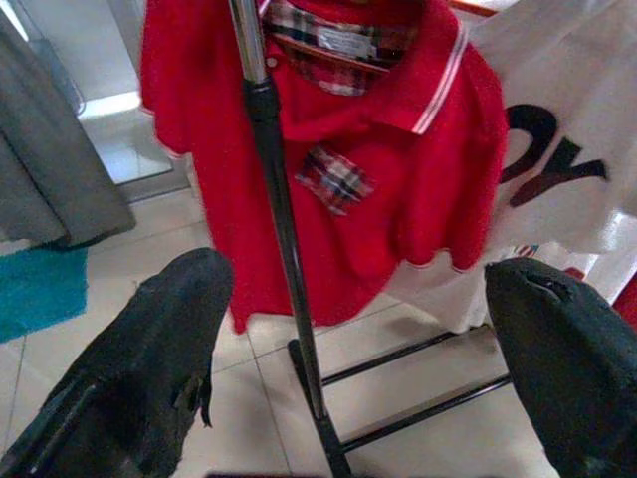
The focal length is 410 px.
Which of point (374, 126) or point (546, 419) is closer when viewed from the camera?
point (546, 419)

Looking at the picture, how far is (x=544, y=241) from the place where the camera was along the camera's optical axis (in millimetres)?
434

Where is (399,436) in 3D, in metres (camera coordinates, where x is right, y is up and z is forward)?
(0.155, -0.392, 0.799)

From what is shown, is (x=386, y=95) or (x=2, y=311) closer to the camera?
(x=386, y=95)

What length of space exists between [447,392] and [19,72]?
1099 mm

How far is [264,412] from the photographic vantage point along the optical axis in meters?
0.841

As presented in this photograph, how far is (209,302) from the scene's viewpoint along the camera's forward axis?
8.6cm

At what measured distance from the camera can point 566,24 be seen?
0.305 m

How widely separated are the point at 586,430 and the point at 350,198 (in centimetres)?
37.4

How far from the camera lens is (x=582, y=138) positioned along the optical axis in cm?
35.6

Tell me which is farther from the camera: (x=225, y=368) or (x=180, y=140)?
(x=225, y=368)

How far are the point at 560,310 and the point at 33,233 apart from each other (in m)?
1.226

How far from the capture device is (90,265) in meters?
1.111

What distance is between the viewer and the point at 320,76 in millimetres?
369

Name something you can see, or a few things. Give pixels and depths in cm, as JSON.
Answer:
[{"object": "clothes rack", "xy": [280, 228], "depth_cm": 41.7}, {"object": "white printed T-shirt", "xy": [558, 149], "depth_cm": 37.5}]

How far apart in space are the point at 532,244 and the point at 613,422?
431mm

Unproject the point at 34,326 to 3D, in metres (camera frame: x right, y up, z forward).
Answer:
(-0.710, -0.216, 0.994)

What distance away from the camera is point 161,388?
66 millimetres
